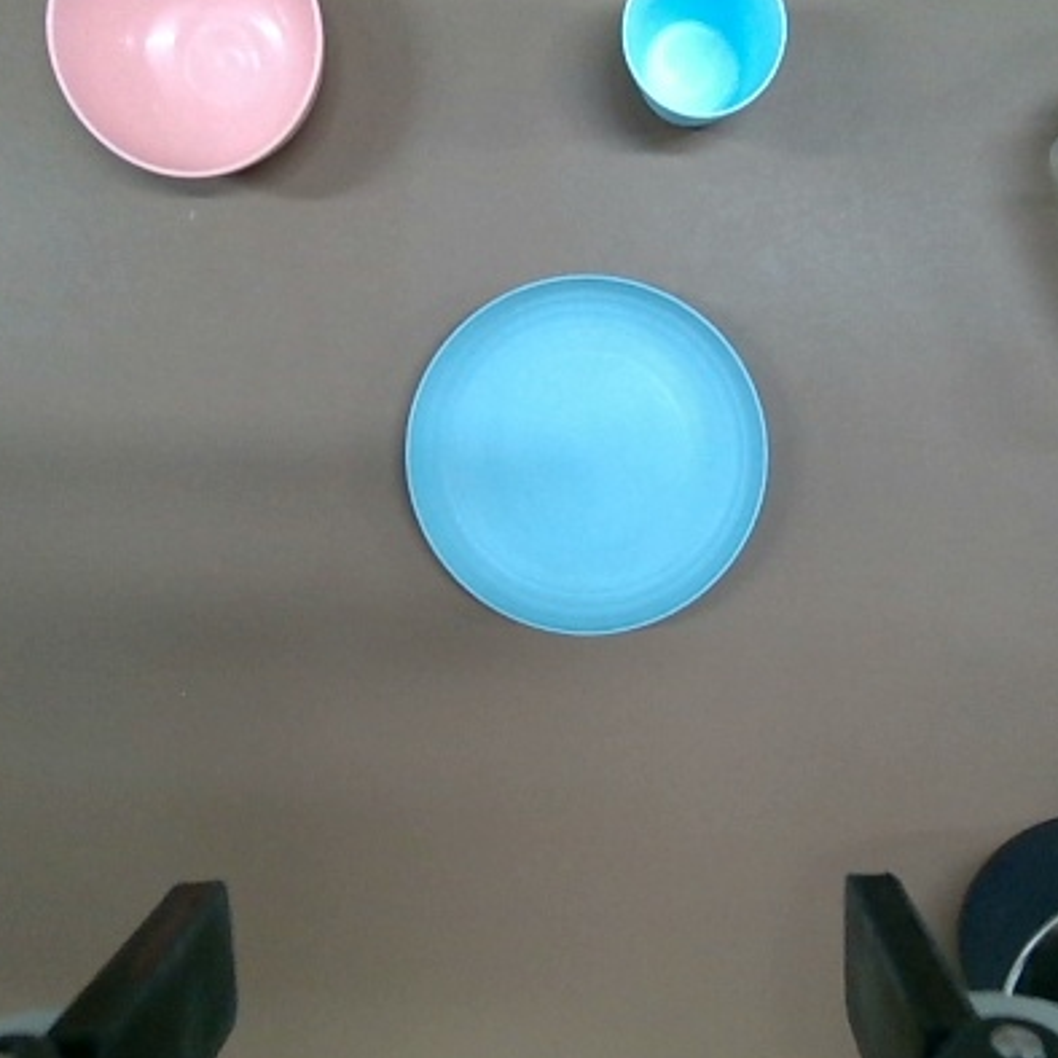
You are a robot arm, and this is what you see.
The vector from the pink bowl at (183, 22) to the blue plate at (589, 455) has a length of 31.6cm.
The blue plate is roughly 20.3cm across.
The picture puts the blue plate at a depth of 59.3cm.
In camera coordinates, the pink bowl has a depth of 54.8cm.
